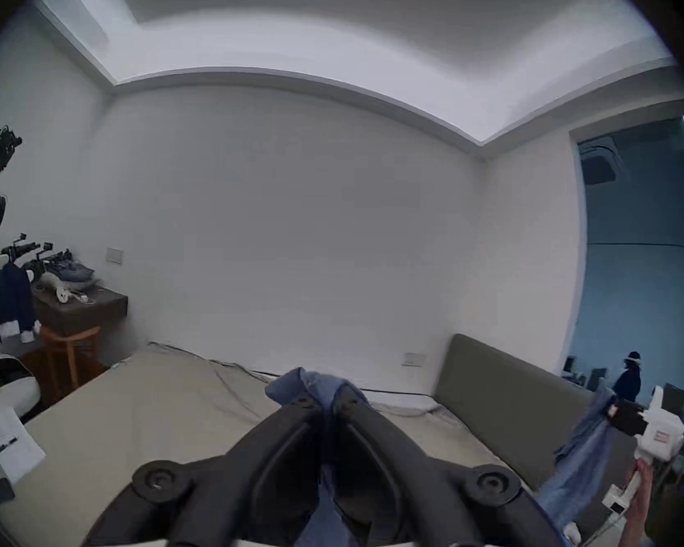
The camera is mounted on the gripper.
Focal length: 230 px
Euclidean the surface at (471, 335)–the surface at (403, 288) = 0.59 m
Euclidean the surface at (398, 213)–the surface at (188, 130) = 1.53 m
Euclidean the surface at (293, 326)–the surface at (474, 287) = 1.27 m
